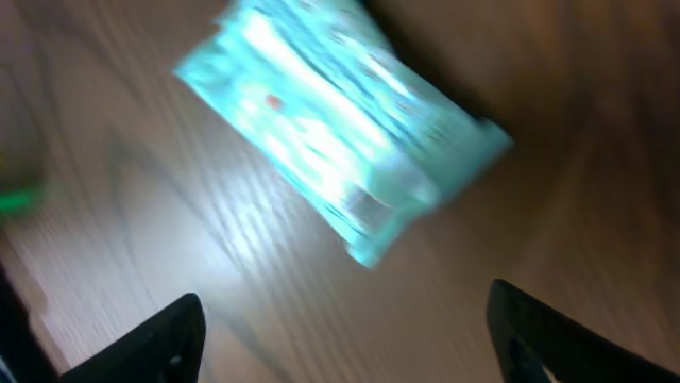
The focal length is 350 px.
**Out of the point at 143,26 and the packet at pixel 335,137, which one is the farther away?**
The point at 143,26.

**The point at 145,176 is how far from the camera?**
20.4 cm.

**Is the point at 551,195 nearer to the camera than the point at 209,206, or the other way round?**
The point at 551,195.

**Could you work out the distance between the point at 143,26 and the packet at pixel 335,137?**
12.8 cm.

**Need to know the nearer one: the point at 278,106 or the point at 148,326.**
The point at 148,326.

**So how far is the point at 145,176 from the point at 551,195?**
21.4 cm.

